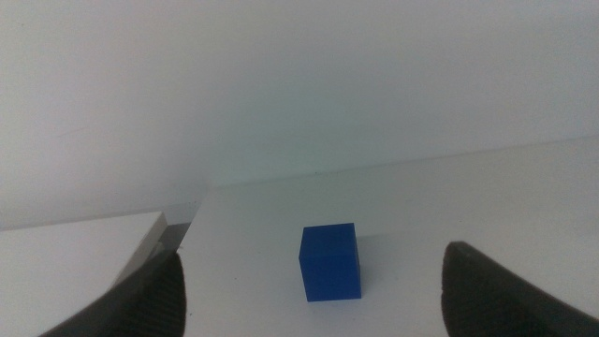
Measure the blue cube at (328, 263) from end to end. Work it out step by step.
True size ≈ 6.9 cm
Edges: (325, 225), (332, 299)
Apparent size = √((332 - 325)² + (299 - 225)²) = 74 px
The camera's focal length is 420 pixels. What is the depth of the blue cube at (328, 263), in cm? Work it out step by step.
Distance = focal length · true size / apparent size = 420 · 6.9 / 74 = 39.2 cm
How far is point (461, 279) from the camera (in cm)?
10.5
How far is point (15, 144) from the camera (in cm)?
65.0
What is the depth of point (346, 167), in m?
0.64
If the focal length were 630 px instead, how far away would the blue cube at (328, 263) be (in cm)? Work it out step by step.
Distance = focal length · true size / apparent size = 630 · 6.9 / 74 = 58.7 cm
